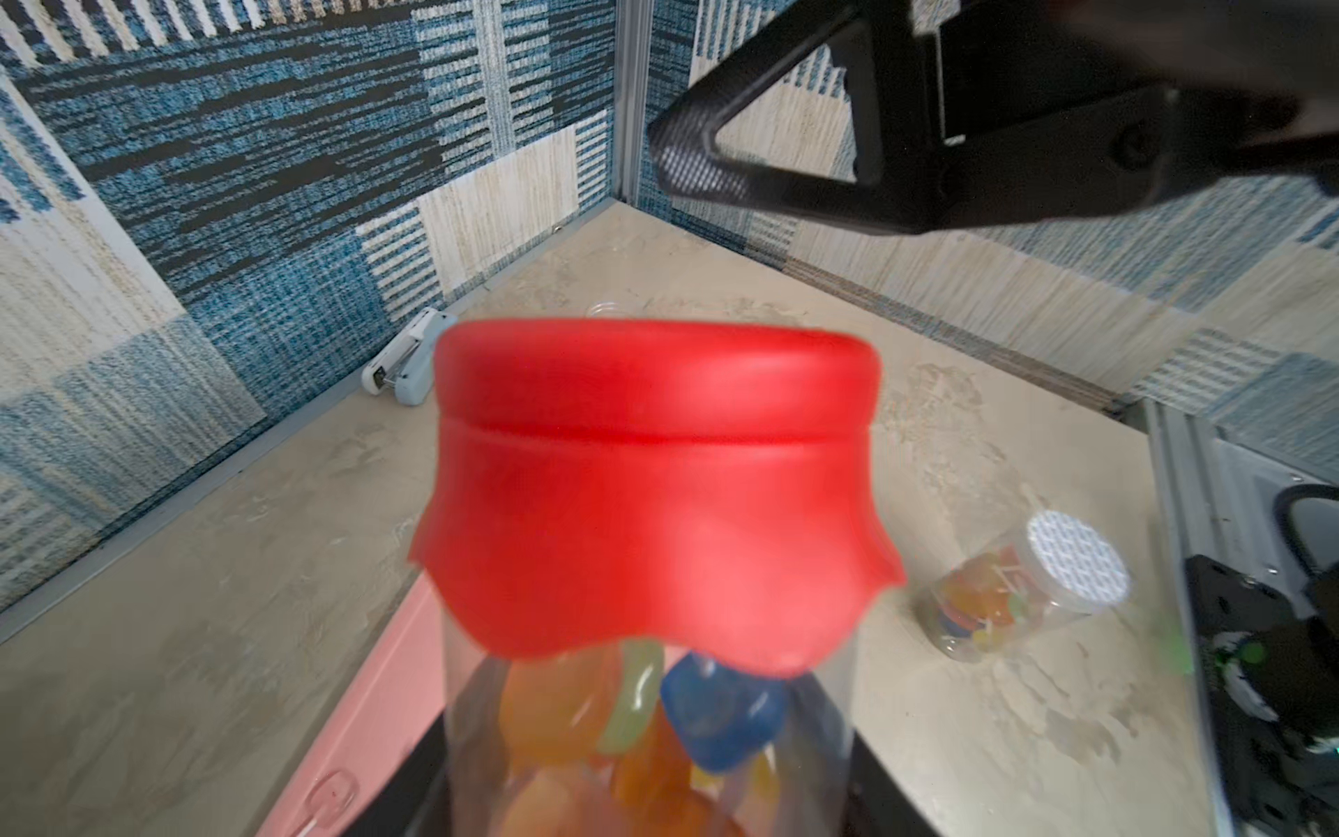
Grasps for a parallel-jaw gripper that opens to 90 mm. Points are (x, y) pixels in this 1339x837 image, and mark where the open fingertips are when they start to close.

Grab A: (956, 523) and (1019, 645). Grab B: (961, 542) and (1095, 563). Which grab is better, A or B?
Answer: B

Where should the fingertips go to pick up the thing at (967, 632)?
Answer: [[988, 521], [1096, 641]]

